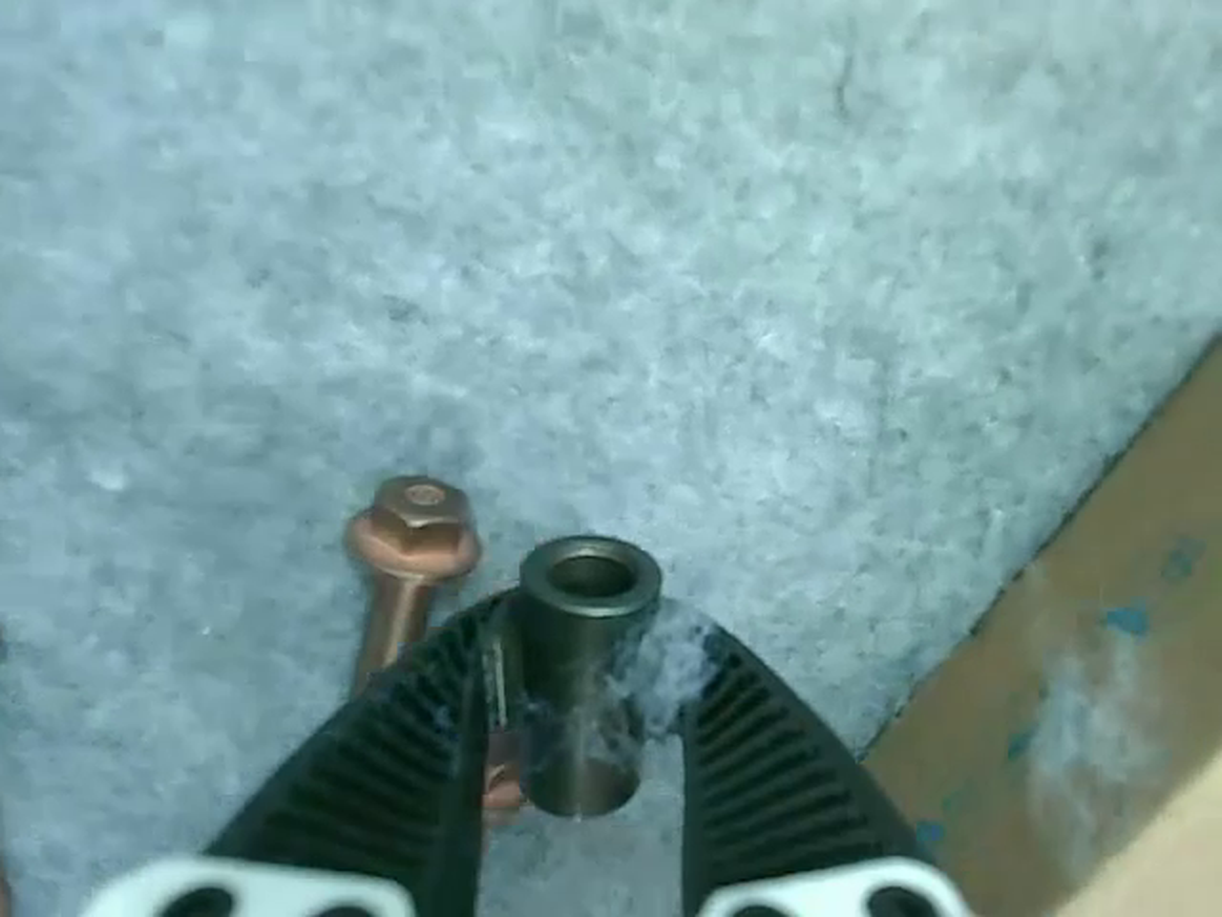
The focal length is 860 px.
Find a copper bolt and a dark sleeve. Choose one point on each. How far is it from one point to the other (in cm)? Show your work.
Copper bolt: pixel (407, 554), depth ≈ 12.6 cm
Dark sleeve: pixel (579, 667), depth ≈ 10.6 cm
Gap across the image ≈ 2.9 cm
Depth gap = 12.6 - 10.6 = 2.0 cm
Total distance = √(gap across the image² + depth gap²) = √(2.9² + 2.0²) = 3.5 cm
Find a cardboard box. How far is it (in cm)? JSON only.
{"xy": [1116, 633], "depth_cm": 11.8}
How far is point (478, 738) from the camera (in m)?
0.103
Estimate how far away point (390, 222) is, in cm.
12.8
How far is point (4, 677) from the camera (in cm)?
14.9
